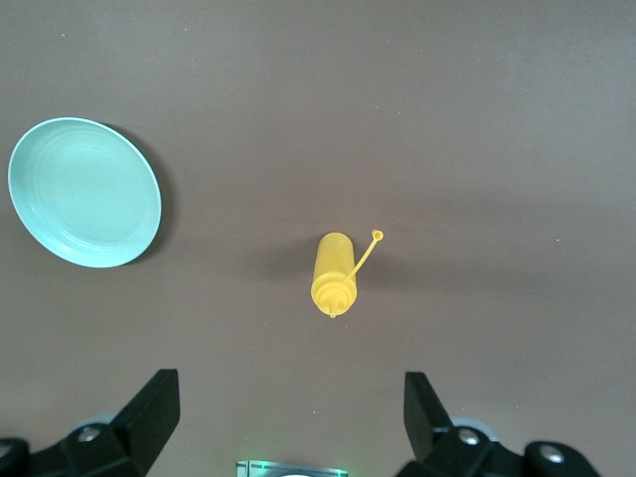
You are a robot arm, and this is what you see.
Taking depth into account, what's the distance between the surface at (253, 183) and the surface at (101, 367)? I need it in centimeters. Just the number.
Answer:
40.2
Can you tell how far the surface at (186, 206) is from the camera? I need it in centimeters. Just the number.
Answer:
52.2
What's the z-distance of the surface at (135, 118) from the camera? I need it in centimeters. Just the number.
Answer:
48.7
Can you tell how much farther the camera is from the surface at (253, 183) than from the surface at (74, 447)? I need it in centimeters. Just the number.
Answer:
40.9
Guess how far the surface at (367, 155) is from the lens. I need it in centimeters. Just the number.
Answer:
49.0
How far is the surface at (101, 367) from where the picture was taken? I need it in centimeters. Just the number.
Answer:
61.7
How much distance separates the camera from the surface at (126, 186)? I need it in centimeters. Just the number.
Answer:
50.9
